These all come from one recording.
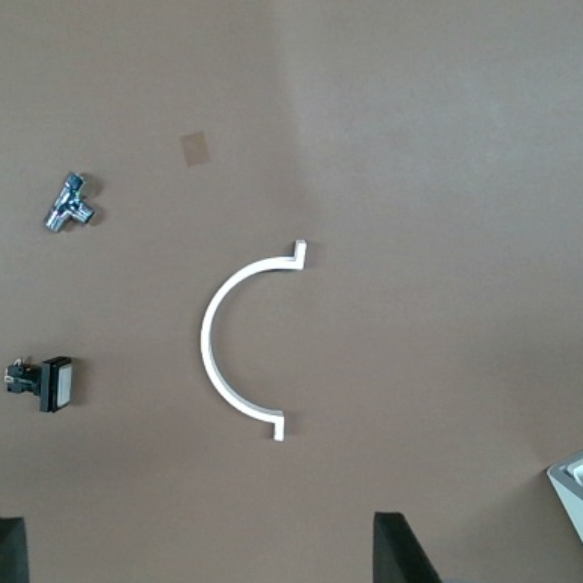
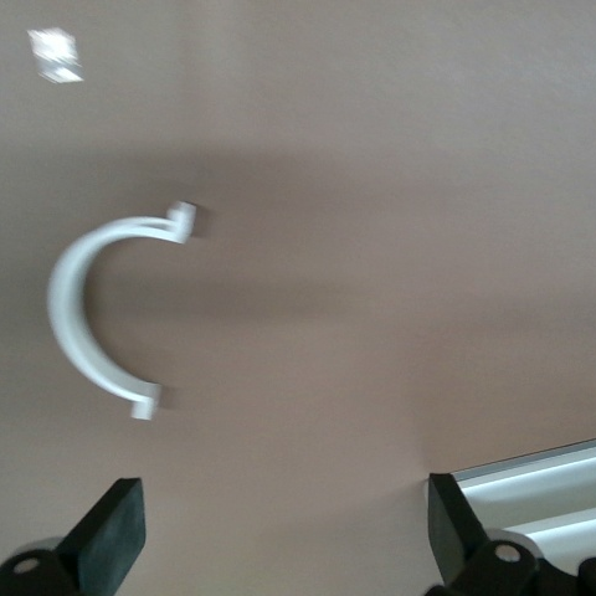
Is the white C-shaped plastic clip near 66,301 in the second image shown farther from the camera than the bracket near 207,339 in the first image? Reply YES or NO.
NO
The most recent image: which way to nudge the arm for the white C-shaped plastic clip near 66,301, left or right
left
